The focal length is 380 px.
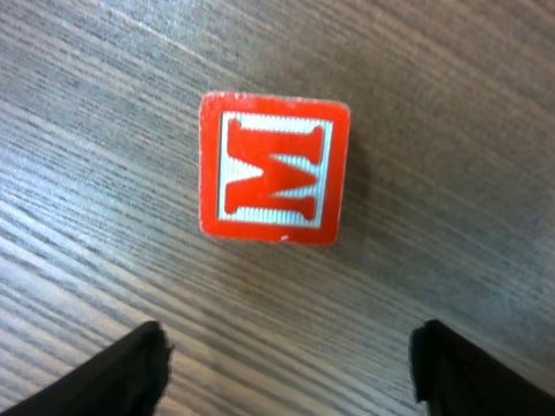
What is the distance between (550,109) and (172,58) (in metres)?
0.105

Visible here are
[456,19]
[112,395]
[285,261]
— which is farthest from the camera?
[285,261]

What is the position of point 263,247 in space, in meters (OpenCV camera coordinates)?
(-0.004, 0.012, 0.116)

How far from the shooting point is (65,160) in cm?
11.2

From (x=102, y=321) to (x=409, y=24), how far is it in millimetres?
130

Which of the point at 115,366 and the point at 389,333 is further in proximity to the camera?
the point at 389,333

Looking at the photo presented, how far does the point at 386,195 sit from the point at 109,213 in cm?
8.3

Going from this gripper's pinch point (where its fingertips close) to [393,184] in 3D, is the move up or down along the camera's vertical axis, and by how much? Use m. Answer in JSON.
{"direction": "up", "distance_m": 0.041}

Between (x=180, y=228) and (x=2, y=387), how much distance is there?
0.301 ft

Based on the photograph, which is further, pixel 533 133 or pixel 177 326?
pixel 177 326

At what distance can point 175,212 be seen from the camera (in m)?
0.115

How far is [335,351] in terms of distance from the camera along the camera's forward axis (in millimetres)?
125

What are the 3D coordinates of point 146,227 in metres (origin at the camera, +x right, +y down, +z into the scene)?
(-0.040, 0.006, 0.116)

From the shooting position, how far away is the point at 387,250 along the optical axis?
114mm

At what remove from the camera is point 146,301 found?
0.124 metres

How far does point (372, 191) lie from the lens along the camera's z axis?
109 millimetres

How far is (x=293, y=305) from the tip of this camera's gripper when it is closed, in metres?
0.026

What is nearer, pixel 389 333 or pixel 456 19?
pixel 456 19

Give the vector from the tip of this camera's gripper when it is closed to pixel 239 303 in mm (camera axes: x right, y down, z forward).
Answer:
(-16, -3, 27)

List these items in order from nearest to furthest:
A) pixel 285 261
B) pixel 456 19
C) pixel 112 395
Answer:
pixel 112 395
pixel 456 19
pixel 285 261

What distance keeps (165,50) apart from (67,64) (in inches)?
1.08

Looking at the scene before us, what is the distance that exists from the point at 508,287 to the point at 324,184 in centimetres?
8.0

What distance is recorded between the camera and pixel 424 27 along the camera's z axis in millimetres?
96

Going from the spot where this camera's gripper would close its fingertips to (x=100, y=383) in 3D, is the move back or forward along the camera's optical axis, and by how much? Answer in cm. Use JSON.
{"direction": "back", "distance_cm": 2.8}

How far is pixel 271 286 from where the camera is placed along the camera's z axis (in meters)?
0.120

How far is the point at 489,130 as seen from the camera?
0.336 ft

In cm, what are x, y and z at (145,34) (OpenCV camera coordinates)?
(-3.5, -4.6, 10.1)
